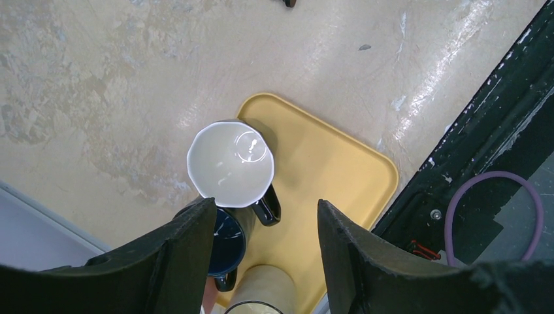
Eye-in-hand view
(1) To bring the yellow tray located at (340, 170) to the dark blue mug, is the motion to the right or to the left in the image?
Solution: left
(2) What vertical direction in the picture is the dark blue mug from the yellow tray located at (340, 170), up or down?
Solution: down
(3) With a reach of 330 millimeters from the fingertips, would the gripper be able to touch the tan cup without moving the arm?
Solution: Yes.
